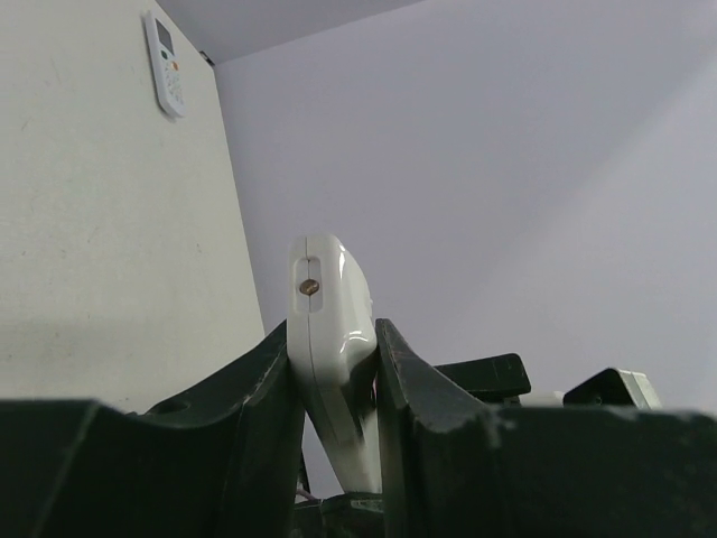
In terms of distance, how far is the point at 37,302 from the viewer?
0.318 metres

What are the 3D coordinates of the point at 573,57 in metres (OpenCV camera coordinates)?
(0.382, -0.381, 0.767)

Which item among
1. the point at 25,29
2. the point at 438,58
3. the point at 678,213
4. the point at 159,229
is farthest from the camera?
the point at 438,58

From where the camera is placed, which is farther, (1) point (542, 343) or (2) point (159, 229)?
(1) point (542, 343)

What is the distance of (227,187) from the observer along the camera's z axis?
0.758m

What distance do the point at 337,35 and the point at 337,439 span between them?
0.873 metres

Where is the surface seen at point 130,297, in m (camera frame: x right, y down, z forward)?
(-0.219, 0.023, 0.424)

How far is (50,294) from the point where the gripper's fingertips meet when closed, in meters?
0.291

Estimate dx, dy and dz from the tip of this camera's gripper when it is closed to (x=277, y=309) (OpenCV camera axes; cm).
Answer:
(-13.8, 4.8, 65.0)

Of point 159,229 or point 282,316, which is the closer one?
point 159,229

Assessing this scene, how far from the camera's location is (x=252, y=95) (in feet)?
2.807

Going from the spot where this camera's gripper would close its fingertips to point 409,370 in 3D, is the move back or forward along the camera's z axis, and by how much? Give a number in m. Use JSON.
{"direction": "back", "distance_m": 0.054}

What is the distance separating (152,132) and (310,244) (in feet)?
1.694

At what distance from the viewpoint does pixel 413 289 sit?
76.8 centimetres

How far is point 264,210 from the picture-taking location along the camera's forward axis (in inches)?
32.39

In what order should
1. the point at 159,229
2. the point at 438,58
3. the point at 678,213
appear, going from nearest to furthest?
1. the point at 159,229
2. the point at 678,213
3. the point at 438,58

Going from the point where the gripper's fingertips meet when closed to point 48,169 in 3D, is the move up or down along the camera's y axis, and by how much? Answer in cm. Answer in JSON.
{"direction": "up", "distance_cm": 10.3}

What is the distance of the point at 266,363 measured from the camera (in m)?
0.099

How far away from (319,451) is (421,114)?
0.628 meters

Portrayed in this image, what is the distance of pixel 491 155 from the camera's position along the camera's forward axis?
2.533 feet

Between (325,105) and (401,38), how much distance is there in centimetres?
18.9

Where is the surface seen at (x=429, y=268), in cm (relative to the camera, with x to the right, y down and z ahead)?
(12.8, -1.0, 76.8)

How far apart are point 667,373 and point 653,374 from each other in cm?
2.2

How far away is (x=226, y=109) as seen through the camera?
0.861 metres

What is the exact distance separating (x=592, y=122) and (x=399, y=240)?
388 millimetres

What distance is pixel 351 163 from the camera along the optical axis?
0.809 m
